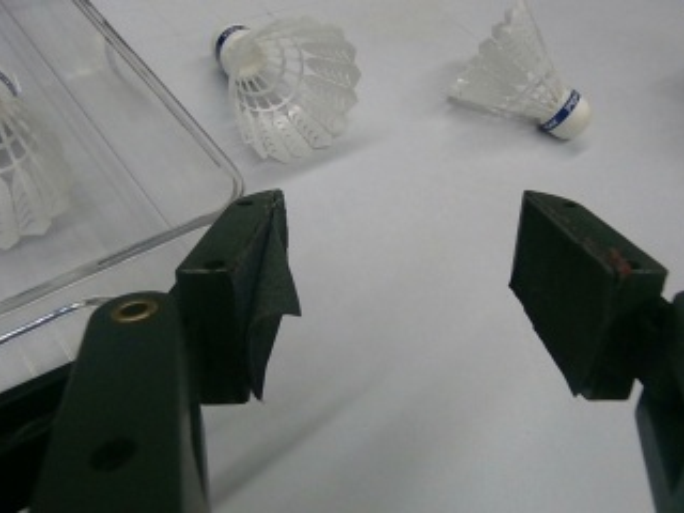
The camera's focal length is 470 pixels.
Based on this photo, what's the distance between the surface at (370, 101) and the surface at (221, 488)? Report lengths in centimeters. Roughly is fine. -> 20 cm
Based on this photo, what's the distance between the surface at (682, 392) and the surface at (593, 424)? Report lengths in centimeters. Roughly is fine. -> 13 cm
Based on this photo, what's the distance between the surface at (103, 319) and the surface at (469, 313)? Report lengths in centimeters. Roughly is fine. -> 15 cm
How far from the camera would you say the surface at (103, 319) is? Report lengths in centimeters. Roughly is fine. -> 8 cm
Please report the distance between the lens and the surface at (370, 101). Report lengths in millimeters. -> 261 mm
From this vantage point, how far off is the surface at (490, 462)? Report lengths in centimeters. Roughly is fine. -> 16 cm
